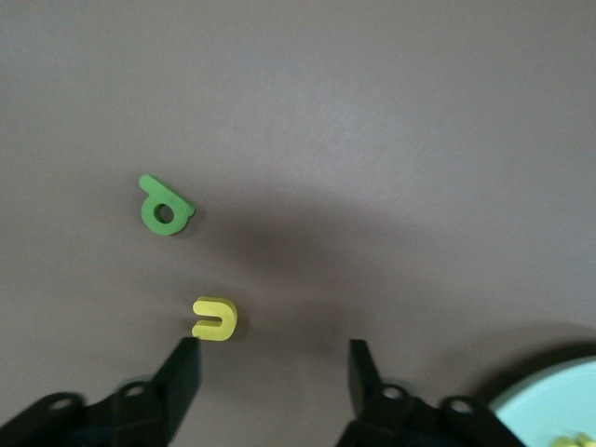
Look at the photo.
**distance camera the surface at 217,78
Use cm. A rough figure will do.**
about 19 cm

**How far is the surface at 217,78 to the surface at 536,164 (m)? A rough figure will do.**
about 0.18 m

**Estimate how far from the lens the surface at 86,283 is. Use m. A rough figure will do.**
about 0.21 m

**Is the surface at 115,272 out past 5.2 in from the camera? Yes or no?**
yes

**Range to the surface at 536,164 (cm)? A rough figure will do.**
about 20 cm

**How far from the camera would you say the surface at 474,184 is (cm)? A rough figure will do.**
about 20 cm

